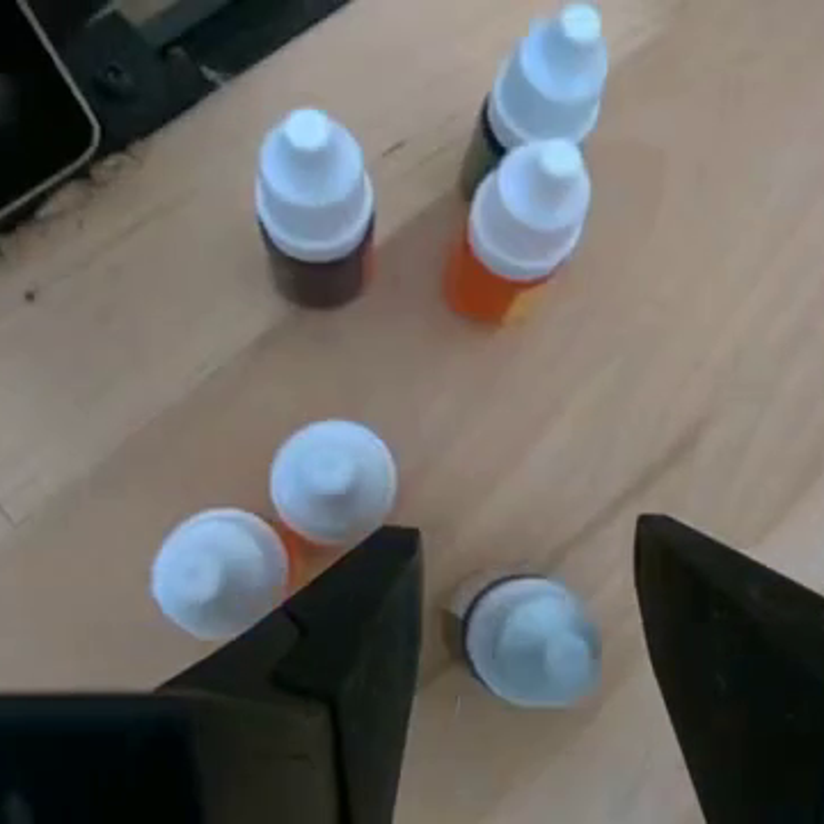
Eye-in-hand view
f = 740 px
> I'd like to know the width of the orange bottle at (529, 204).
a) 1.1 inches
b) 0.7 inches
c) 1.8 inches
b)
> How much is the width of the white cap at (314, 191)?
0.6 inches.
